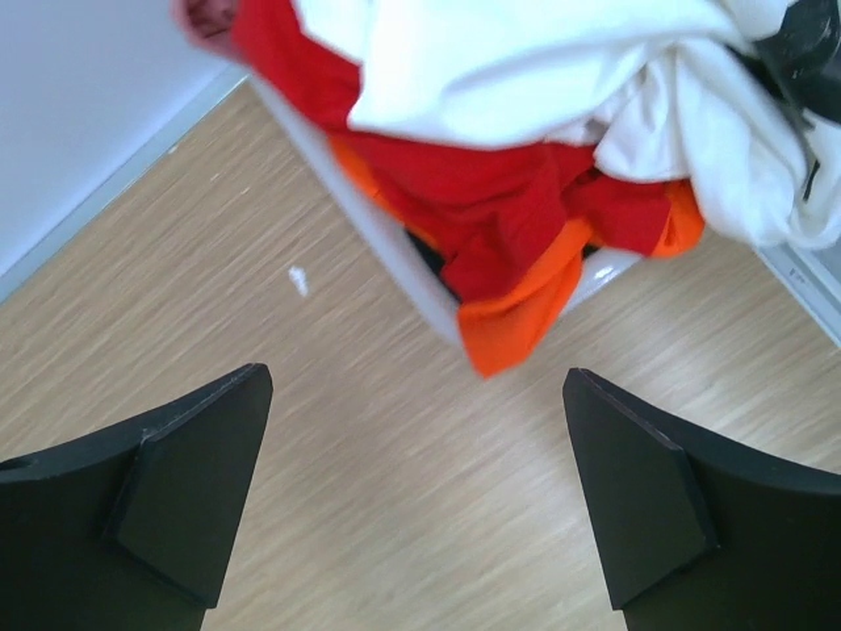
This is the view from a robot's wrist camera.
Q: Looking across the image horizontally, which side of the white cloth at 637,78 are the gripper fingers on?
A: left
B: right
A: A
Q: Which side is the white cloth at 637,78 on compared to the small white scrap at 296,272 in the image, right or left?
A: left
B: right
A: B
Q: Ignoring horizontal offset, is the white cloth at 637,78 down or up from the small white scrap at 296,272 in the frame?
A: up
B: down
A: A
Q: Judging by depth from the camera, is the white cloth at 637,78 closer or farther than the small white scrap at 296,272?
A: closer
B: farther
A: A
